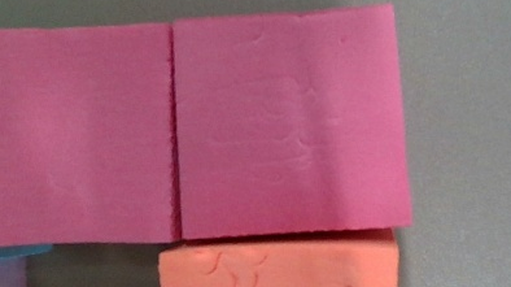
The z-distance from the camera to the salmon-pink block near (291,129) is 13.1 centimetres.
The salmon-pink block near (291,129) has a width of 5.9 centimetres.
